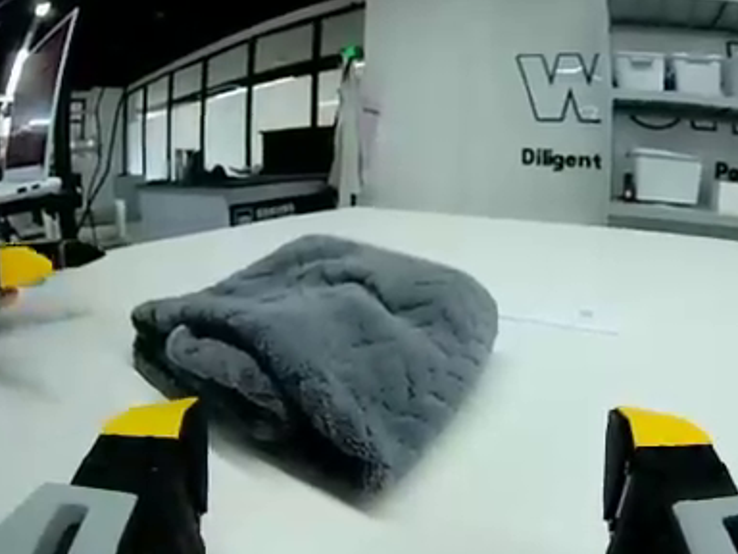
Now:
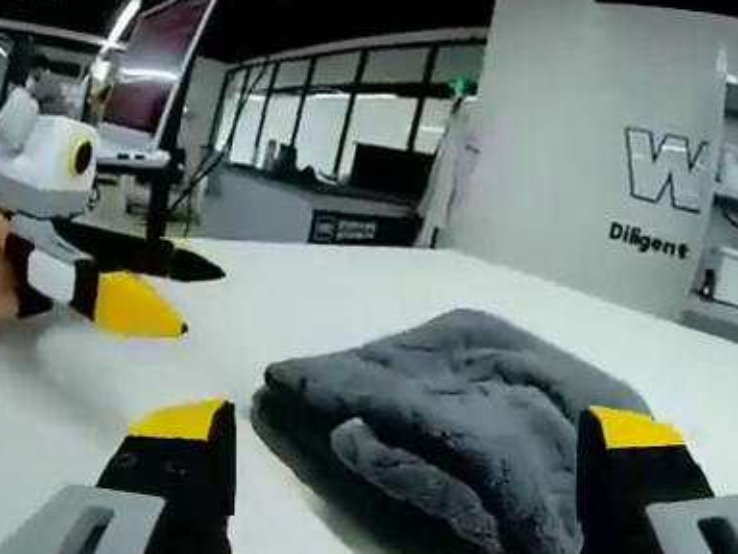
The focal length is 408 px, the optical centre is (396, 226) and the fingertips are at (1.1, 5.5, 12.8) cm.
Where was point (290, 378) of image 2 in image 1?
[146, 314]
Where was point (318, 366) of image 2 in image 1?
[169, 301]
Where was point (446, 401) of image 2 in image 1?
[265, 304]
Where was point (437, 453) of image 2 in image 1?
[230, 335]
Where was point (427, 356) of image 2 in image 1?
[266, 280]
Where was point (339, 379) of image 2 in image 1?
[179, 305]
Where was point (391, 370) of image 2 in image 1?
[233, 295]
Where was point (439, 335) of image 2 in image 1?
[276, 260]
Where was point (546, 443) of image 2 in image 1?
[348, 322]
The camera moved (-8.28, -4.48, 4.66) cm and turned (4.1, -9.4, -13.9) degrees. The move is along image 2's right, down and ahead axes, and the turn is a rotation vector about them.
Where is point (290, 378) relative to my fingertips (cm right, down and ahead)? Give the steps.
Same point in image 1: (146, 314)
Lens distortion: too large to triangulate
Depth by eye ≈ 20.8 cm
Right of the camera ≈ -5.8 cm
Down from the camera ≈ 8.4 cm
Offset = (right, down, depth) - fingertips = (-5.8, 8.4, 20.8) - (1.1, 5.5, 12.8) = (-6.9, 2.9, 8.0) cm
Would closing now pinch that exact spot? no
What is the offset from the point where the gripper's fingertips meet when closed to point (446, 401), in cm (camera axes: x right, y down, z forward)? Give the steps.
Same point in image 1: (265, 304)
Lens distortion: too large to triangulate
Depth by eye ≈ 20.4 cm
Right of the camera ≈ 2.7 cm
Down from the camera ≈ 9.4 cm
Offset = (right, down, depth) - fingertips = (2.7, 9.4, 20.4) - (1.1, 5.5, 12.8) = (1.6, 3.9, 7.6) cm
Would closing now pinch that exact spot? no
